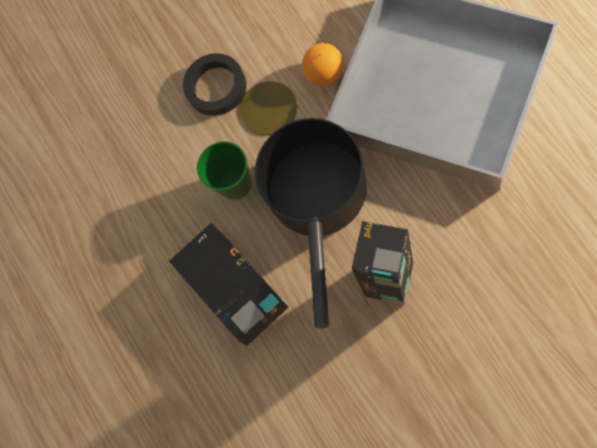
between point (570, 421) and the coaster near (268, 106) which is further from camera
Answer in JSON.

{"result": "coaster near (268, 106)"}

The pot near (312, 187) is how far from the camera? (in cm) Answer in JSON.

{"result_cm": 135}

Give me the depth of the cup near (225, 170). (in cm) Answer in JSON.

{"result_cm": 138}

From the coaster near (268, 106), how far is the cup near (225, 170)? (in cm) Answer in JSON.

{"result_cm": 13}

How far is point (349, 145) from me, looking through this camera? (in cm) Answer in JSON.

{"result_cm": 131}

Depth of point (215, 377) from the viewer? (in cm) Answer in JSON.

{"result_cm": 129}

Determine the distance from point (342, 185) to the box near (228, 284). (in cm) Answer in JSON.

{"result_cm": 25}

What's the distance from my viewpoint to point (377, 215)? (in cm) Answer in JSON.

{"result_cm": 132}

